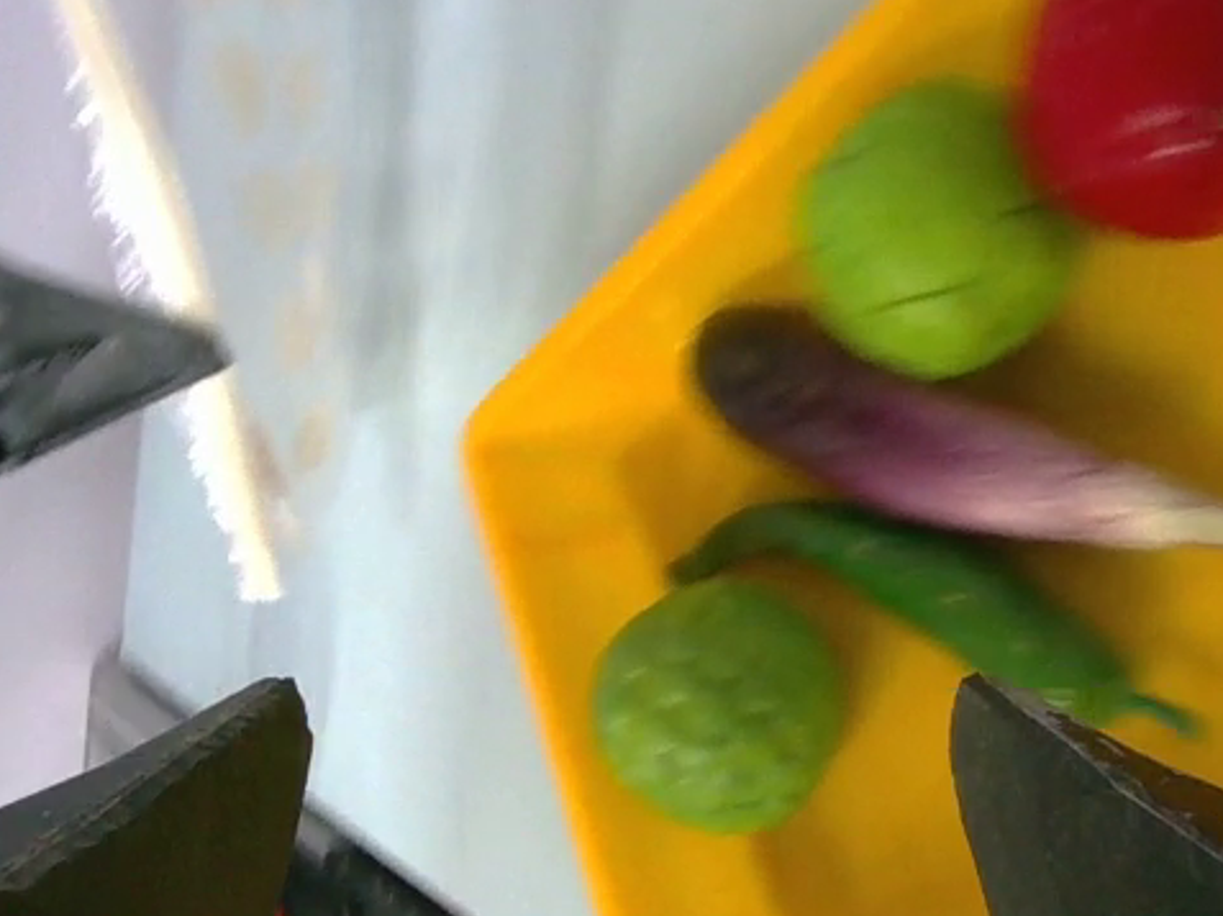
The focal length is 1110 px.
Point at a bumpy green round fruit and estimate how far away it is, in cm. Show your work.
Location: (716, 694)
Opposite edges: (619, 636), (822, 771)
Apparent span = sqrt((822 - 619)^2 + (771 - 636)^2) = 244 px
Actual span ≈ 6.9 cm
Depth = focal length * actual span / apparent span = 1110 * 6.9 / 244 = 31.4 cm
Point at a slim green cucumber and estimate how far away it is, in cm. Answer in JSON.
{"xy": [944, 583], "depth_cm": 28.8}
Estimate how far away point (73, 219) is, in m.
0.754
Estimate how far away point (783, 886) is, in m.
0.356
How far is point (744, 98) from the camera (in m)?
0.379
